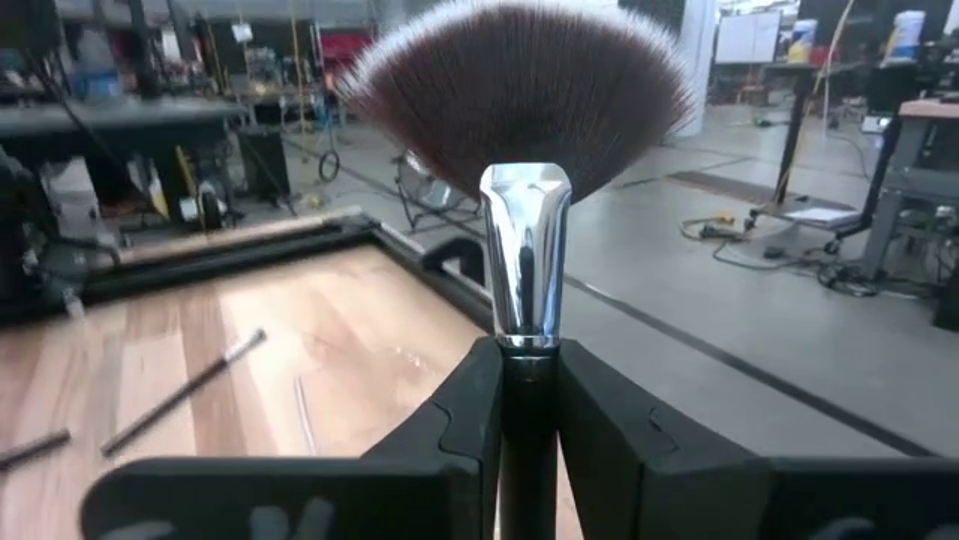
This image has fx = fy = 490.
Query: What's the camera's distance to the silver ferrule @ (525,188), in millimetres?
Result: Depth: 95mm.
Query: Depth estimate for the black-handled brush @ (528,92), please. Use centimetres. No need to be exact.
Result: It's roughly 9cm from the lens.
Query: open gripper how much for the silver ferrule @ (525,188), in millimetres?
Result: About 14mm, judging by the image.
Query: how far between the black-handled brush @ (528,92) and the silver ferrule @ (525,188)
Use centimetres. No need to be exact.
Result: Estimated: 2cm.
